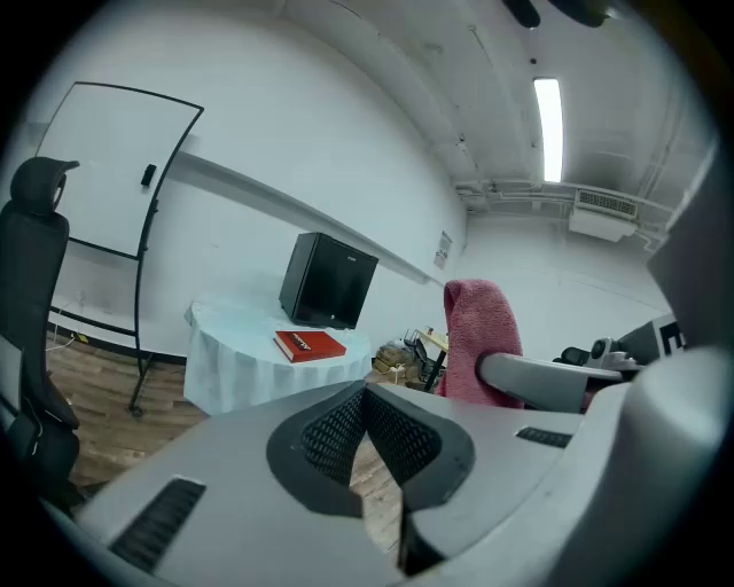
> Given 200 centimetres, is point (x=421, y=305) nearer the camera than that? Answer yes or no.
no
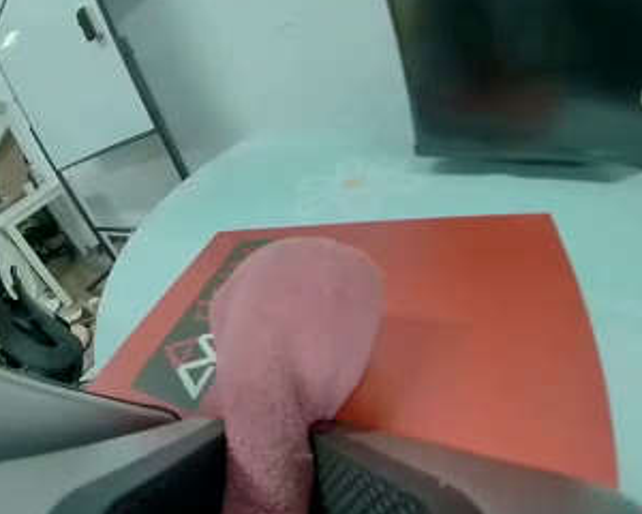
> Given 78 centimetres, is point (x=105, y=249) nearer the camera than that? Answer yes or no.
no
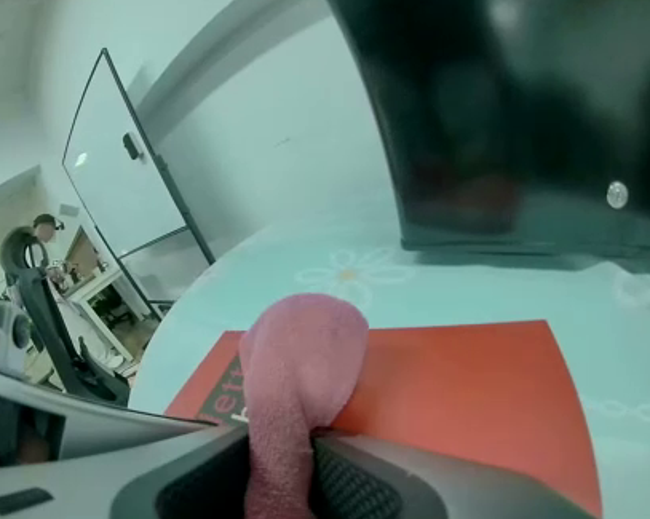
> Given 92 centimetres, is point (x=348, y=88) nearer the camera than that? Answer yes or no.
yes
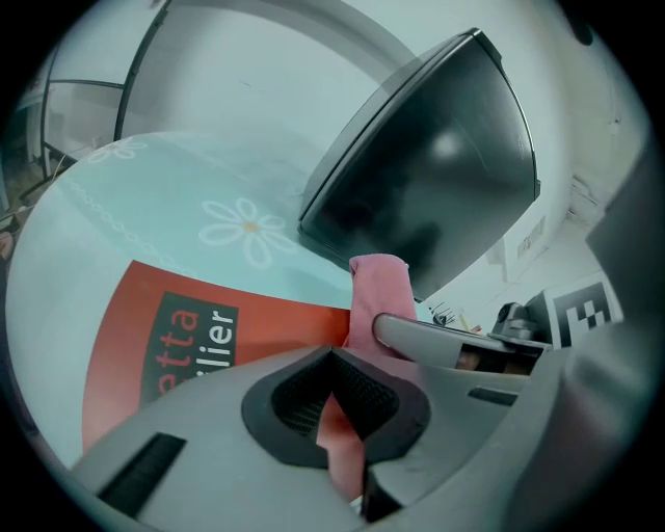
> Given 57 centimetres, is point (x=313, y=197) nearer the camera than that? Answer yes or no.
yes
